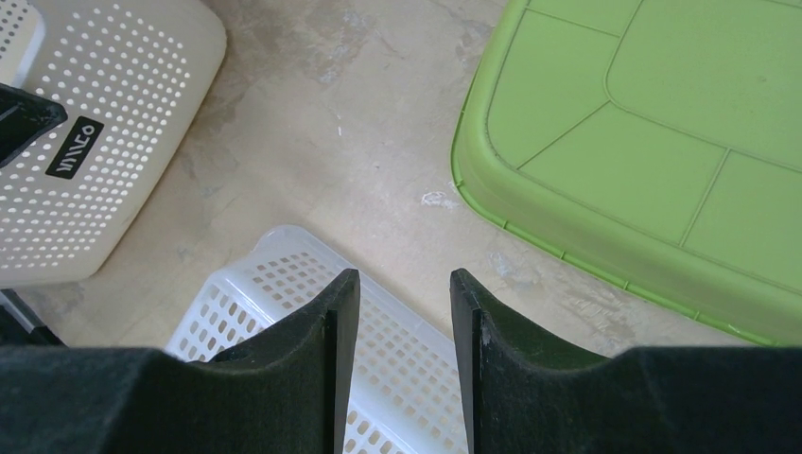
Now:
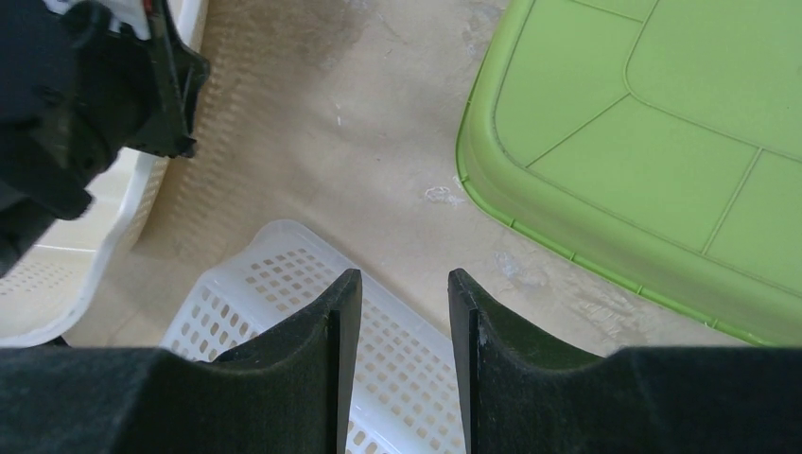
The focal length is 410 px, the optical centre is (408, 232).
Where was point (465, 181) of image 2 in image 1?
[460, 185]
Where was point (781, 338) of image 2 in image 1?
[755, 324]
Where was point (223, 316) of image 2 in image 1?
[231, 314]
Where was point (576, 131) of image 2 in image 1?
[562, 136]
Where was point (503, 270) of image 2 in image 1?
[497, 270]
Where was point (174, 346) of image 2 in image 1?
[182, 344]
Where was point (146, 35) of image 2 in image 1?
moved
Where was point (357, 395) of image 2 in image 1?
[358, 389]
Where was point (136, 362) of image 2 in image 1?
on the gripper
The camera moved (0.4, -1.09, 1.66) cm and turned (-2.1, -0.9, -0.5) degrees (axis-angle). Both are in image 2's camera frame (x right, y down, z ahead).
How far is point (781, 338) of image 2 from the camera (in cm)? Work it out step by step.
Same point in image 1: (755, 324)
Lens distortion: small
Corrected for the turn = (755, 324) rotated by (2.1, 0.9, 0.5) degrees = (763, 313)
Disparity in y = 313 - 338 = -25 px
Pixels from centre = 313 - 232 = 81 px
Depth = (focal length * move down - pixels from centre * move ahead) / disparity = (410 * (-1.09) - 81 * 1.66) / (-25) = (-446.9 - 134.46) / (-25) = -581.36 / (-25) = 23.3 cm
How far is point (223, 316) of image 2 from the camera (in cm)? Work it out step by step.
Same point in image 1: (231, 314)
Lens distortion: small
Corrected for the turn = (231, 314) rotated by (2.1, 0.9, 0.5) degrees = (239, 296)
Disparity in y = 296 - 316 = -20 px
Pixels from centre = 296 - 232 = 64 px
Depth = (focal length * move down - pixels from centre * move ahead) / disparity = (410 * (-1.09) - 64 * 1.66) / (-20) = (-446.9 - 106.24) / (-20) = -553.14 / (-20) = 27.7 cm
